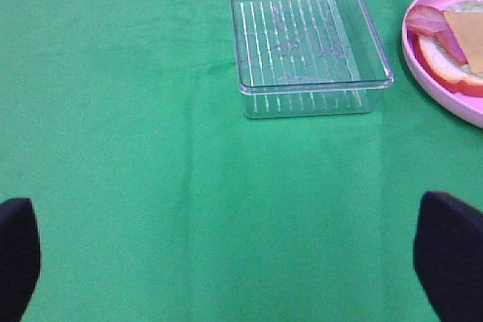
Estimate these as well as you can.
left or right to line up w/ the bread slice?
right
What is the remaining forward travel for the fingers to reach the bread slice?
approx. 32.4 cm
